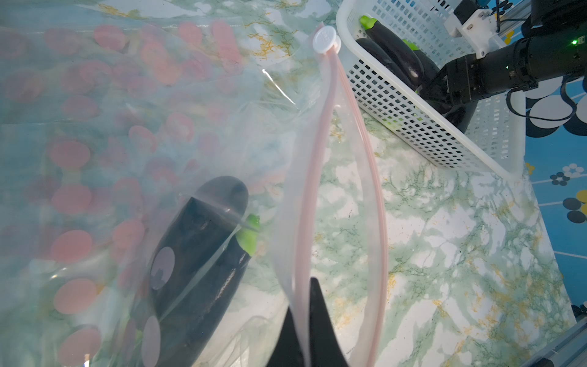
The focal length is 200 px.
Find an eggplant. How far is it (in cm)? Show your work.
Pixel: (390, 42)
Edge pixels: (367, 16), (422, 79)
Span in pixels = sqrt((422 - 367)^2 + (79 - 16)^2) = 84 px
True span: about 14.8 cm
Distance from the camera = focal length * true span / span in pixels = 200 * 14.8 / 84 = 35.2 cm
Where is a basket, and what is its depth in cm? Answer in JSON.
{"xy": [492, 120], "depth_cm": 38.0}
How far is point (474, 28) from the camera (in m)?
0.32
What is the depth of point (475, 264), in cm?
38.5
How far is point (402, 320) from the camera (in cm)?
30.2
